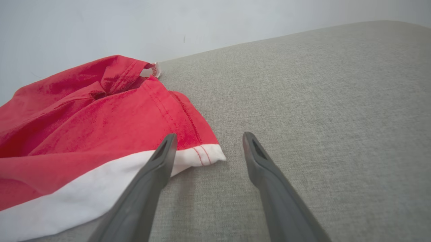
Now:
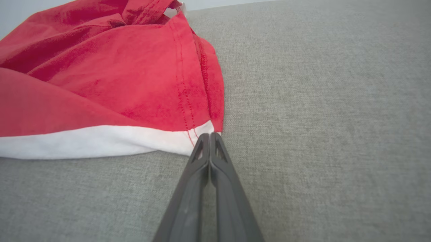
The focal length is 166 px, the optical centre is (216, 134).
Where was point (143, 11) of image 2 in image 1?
[120, 77]
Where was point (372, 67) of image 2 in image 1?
[322, 112]
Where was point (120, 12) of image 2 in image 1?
[99, 80]
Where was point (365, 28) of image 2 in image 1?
[315, 71]
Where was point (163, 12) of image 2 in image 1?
[139, 74]
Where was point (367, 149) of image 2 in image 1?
[321, 201]
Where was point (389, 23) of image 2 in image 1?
[337, 62]
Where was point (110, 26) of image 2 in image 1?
[92, 97]
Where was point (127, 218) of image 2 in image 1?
out of view
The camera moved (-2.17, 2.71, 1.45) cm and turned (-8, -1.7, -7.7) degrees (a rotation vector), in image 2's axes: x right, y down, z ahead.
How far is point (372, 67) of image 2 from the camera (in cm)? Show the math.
Same point in image 1: (322, 112)
Lens distortion: too large to triangulate
Estimated depth: about 12.5 cm
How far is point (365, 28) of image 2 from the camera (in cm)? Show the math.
Same point in image 1: (315, 71)
Lens distortion: too large to triangulate
Estimated depth: about 16.3 cm
